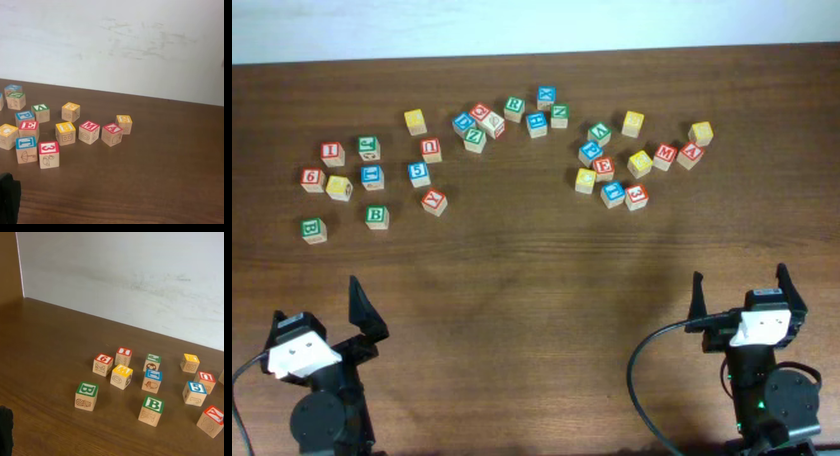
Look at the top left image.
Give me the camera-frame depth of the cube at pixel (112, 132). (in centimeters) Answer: 39.0 centimeters.
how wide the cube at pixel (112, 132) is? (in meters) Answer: 0.041 meters.
